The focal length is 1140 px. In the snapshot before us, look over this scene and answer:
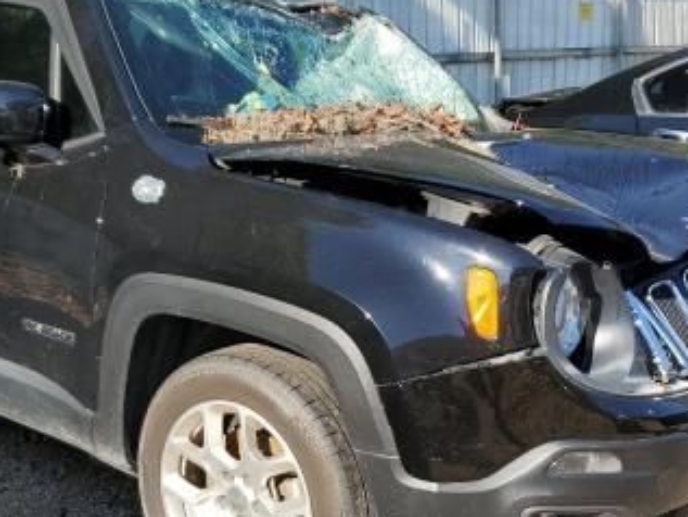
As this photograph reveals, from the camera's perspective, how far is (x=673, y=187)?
3190 mm

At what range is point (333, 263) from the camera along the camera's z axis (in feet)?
9.11

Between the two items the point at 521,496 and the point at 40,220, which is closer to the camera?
the point at 521,496

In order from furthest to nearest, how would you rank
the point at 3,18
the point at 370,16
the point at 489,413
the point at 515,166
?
the point at 370,16 → the point at 3,18 → the point at 515,166 → the point at 489,413

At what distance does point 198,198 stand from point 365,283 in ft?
2.01

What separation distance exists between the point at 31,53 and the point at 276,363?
4.77 feet

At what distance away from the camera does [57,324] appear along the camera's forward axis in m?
3.45

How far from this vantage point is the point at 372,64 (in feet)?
14.1

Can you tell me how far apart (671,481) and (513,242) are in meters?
0.67

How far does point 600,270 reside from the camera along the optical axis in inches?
110

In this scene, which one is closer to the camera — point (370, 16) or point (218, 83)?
point (218, 83)

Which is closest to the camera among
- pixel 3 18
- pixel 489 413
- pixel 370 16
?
pixel 489 413

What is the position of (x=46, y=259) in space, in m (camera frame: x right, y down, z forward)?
(-0.91, 0.00, 3.45)

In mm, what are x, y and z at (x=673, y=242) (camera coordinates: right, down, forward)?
(809, -38, 2882)

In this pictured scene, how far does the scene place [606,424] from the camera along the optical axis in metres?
2.64

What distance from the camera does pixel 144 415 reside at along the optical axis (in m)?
3.32

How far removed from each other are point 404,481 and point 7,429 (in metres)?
2.48

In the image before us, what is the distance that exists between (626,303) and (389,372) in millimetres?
604

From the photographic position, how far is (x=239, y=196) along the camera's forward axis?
3.00 metres

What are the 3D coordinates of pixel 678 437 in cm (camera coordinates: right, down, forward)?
(78, 42, 273)

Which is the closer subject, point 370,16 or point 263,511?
point 263,511

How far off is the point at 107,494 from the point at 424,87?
1908 millimetres

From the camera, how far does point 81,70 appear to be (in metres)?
3.49
